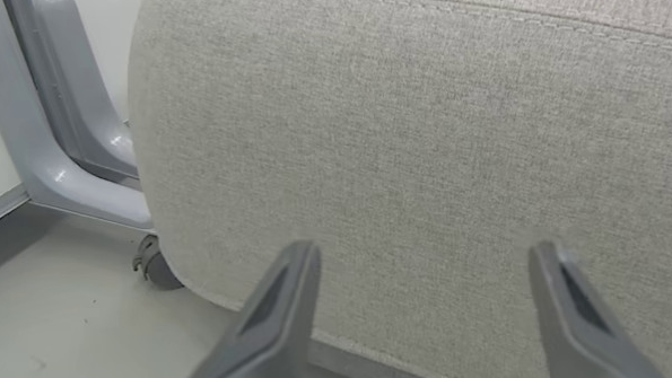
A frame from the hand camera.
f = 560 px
What's the depth of the spot at (268, 140) in this frame? Reply in plain English. -> From where the picture was taken, the spot at (268, 140) is about 29.7 cm away.
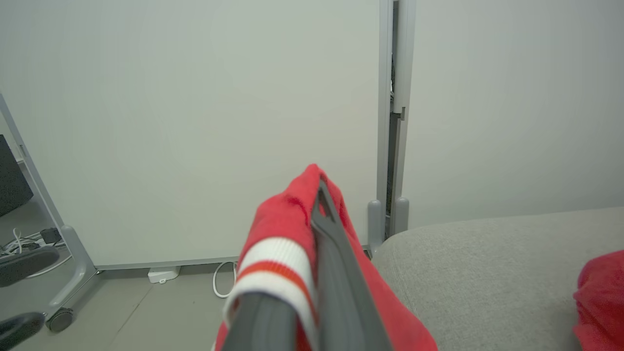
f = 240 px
What's the depth of the spot at (562, 62) in this frame? Reply in plain English. -> From where the picture was taken, the spot at (562, 62) is about 54.6 cm away.
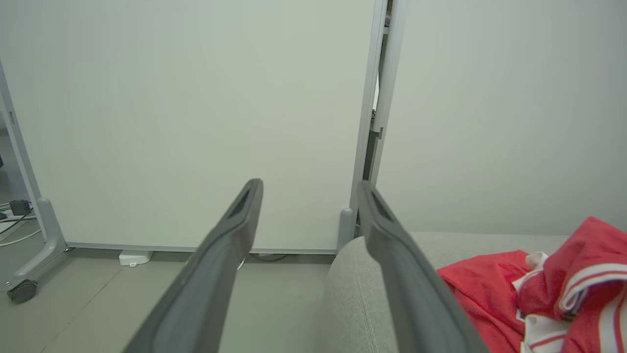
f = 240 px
What's the depth of the spot at (197, 87) in this frame? Reply in plain English. -> From where the picture was taken, the spot at (197, 87) is about 61.2 cm away.
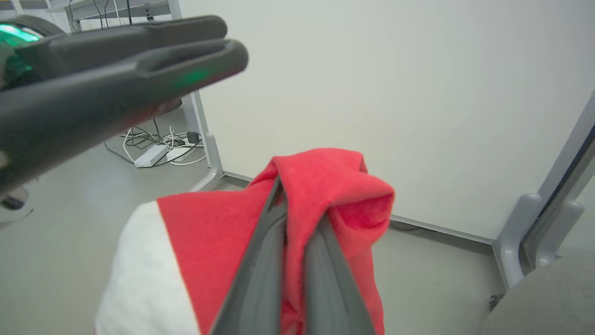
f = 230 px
What's the depth of the spot at (538, 214) in this frame? Reply in plain English. -> From where the picture was taken, the spot at (538, 214) is about 50.7 cm away.
